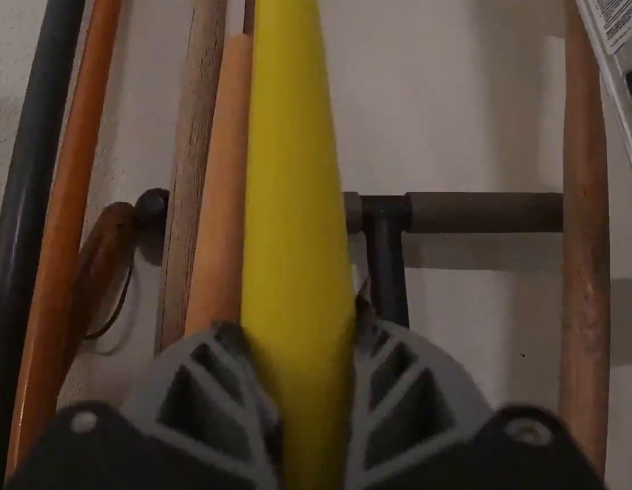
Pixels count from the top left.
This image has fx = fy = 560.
> Camera-to-plain tan dowel located at x=224, y=174 range? Roughly is fine. Answer in a sentence.
The plain tan dowel located at x=224, y=174 sits 36 cm from the camera.
> What's the camera depth reading for the surface at x=513, y=453? Roughly is fine. Answer in a sentence.
The surface at x=513, y=453 sits 8 cm from the camera.
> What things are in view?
Several long handles in yellow, orange, black and wood tones, a dark horizontal bar, a pale wall and the gripper's fingers.
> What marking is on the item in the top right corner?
small dark print
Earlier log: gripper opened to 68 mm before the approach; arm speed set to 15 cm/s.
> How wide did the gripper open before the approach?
The gripper opened to 68 mm.
> Which is more close to camera, the surface at x=82, y=112 or the surface at x=142, y=165? Answer in a sentence.
Weighing the surface at x=82, y=112 against the surface at x=142, y=165 for camera distance, the nearer is the surface at x=82, y=112.
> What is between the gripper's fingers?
a yellow pole
